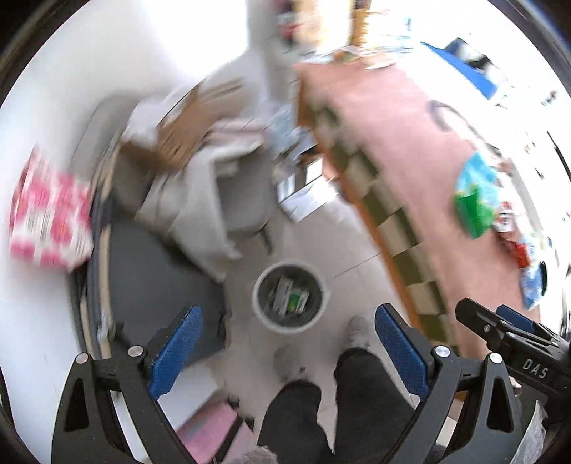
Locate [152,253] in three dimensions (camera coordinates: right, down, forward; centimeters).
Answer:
(-36.3, 4.3, 52.0)

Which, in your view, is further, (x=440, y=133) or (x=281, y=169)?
(x=281, y=169)

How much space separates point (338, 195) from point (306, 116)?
0.62 m

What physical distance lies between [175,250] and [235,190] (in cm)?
27.2

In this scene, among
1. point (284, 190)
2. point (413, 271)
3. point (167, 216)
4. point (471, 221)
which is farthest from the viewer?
point (284, 190)

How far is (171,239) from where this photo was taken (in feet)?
2.02

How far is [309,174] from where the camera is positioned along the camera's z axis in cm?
102.7

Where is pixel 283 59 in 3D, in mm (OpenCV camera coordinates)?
(-7, -539, 498)

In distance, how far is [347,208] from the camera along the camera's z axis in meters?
1.07

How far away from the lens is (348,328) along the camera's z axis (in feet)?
2.91

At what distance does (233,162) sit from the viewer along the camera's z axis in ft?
2.13

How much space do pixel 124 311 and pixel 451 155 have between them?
77.1cm

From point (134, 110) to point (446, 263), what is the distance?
0.75m

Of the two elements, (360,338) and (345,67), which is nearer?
(345,67)

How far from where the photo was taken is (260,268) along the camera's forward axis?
3.236 ft

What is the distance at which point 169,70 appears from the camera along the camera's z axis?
479 mm

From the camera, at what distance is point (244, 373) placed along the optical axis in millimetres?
832
